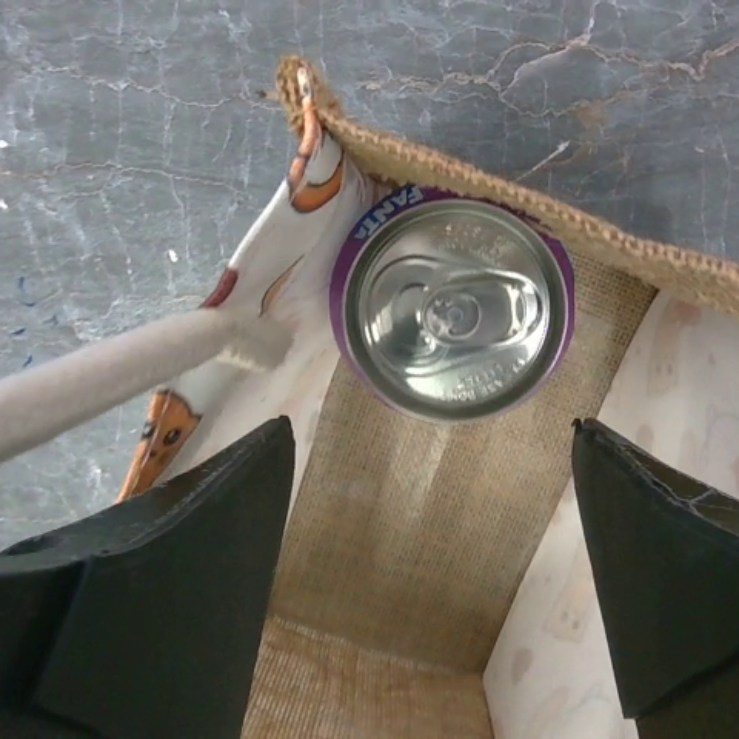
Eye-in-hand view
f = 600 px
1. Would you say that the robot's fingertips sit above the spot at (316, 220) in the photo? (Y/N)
N.
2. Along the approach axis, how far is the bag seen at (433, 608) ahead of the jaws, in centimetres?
Approximately 1 cm.
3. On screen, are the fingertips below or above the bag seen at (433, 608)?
Above.
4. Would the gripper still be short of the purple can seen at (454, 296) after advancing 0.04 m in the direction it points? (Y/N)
N
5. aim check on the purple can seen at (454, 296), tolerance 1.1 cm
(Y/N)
N
